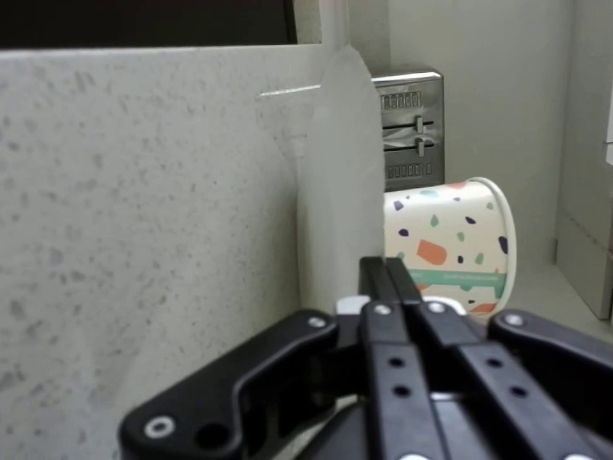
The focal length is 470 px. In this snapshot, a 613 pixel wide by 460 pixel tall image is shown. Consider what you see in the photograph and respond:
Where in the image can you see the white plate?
(343, 192)

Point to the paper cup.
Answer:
(449, 246)

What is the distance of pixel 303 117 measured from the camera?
1.353 feet

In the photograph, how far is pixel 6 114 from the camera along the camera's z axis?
0.274 feet

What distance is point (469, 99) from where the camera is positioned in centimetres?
120.2

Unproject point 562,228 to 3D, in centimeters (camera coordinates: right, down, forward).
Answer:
(65.9, -0.4, 123.0)

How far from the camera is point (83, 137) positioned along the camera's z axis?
0.346ft

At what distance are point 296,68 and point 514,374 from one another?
0.345m

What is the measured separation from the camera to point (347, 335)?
0.407 feet

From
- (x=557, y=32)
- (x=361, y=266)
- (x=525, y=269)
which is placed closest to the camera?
(x=361, y=266)

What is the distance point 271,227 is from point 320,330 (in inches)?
6.48

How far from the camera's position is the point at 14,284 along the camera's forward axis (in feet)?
0.273

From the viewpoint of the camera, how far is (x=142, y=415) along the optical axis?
0.086 metres

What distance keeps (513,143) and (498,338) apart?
1.237 m

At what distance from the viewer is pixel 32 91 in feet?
0.296

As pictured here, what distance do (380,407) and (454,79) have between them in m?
1.234

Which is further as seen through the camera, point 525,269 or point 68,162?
point 525,269

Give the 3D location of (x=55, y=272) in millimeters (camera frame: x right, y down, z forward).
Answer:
(-51, 9, 93)

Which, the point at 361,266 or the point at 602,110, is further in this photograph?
the point at 602,110
